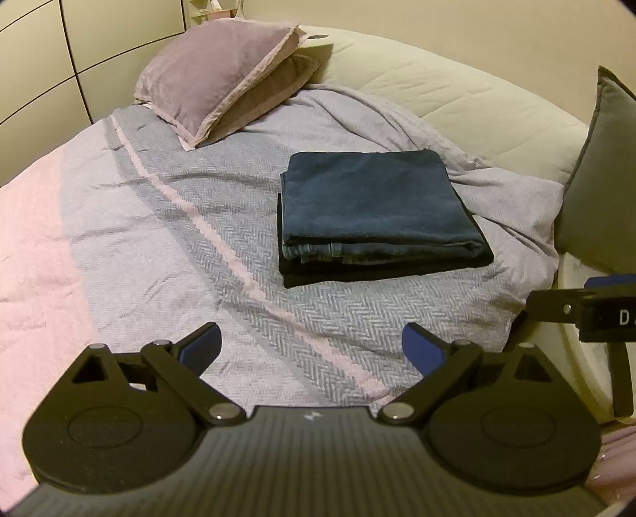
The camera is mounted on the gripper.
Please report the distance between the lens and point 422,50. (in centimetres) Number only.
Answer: 59.8
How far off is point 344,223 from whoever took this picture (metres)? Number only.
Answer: 0.428
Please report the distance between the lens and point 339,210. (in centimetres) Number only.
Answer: 45.2
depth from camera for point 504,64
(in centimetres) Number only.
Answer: 47.0
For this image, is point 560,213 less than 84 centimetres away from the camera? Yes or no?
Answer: Yes.
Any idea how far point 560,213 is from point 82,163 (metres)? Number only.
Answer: 1.321
